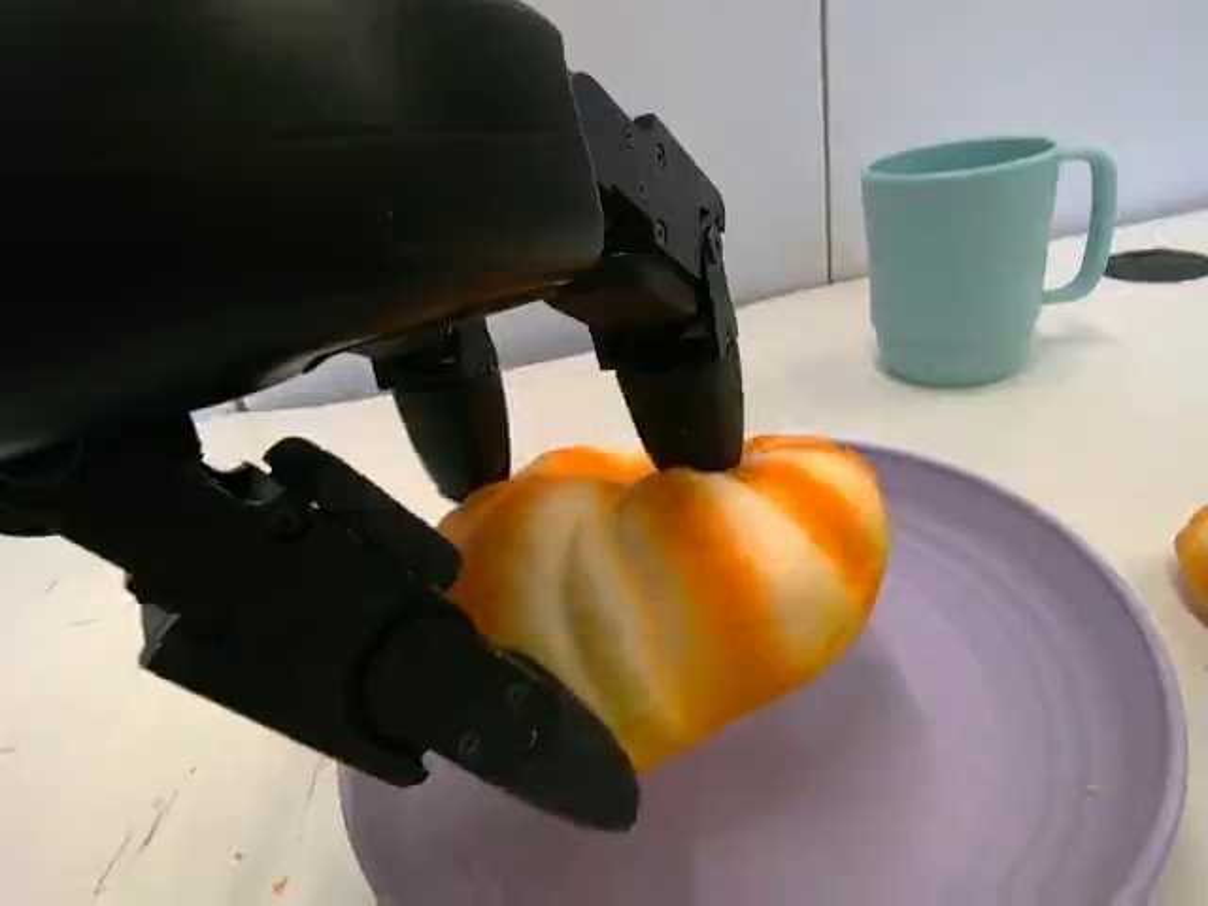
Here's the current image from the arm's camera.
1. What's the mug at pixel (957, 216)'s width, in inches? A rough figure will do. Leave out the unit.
4
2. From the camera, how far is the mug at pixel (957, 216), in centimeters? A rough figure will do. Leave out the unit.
33
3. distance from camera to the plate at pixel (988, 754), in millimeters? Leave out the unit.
182
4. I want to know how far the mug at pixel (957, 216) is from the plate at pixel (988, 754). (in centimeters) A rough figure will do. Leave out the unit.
24
